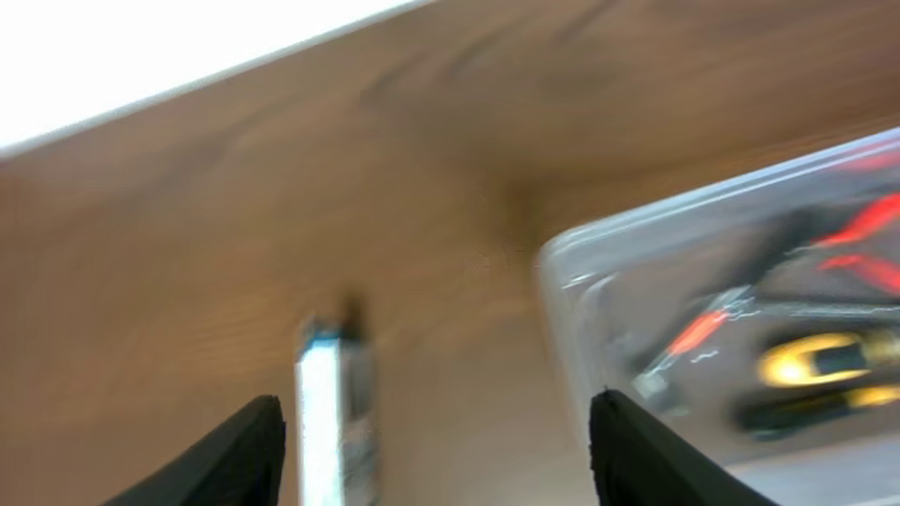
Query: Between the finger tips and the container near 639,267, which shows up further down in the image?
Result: The finger tips.
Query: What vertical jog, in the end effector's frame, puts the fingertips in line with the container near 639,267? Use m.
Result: Down: 0.097 meters.
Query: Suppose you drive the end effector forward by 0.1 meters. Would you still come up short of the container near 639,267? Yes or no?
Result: Yes.
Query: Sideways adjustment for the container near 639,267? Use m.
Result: Right: 0.147 meters.
